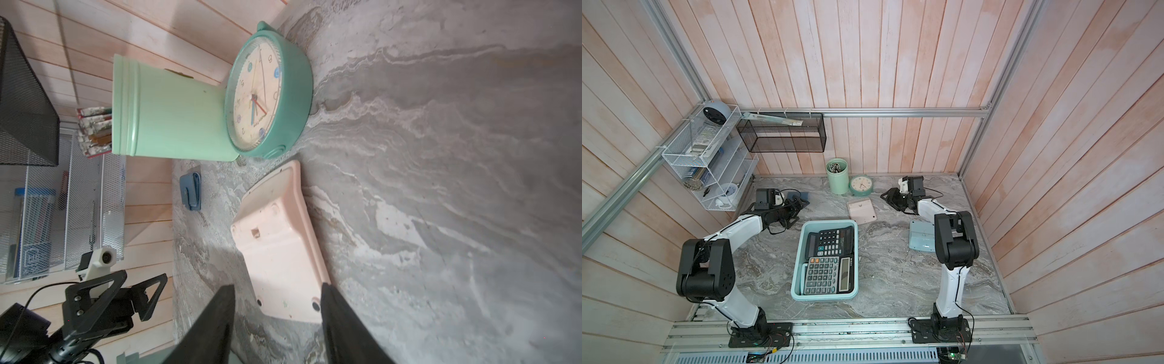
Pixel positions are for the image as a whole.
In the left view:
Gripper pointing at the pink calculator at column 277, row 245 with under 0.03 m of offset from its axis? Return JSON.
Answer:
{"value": false}
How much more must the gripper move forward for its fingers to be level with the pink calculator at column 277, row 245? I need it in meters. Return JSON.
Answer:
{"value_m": 0.093}
